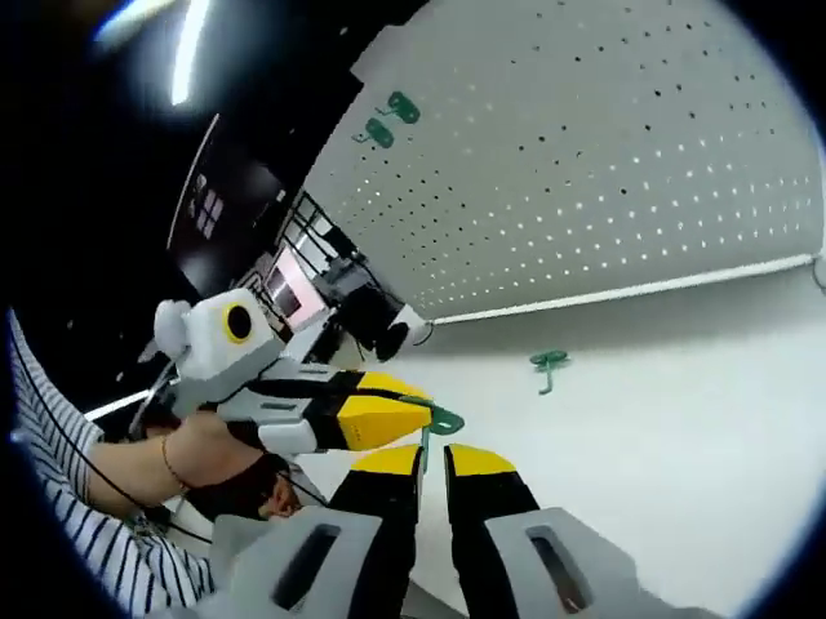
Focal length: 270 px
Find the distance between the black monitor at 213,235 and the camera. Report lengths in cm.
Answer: Approx. 59.5 cm
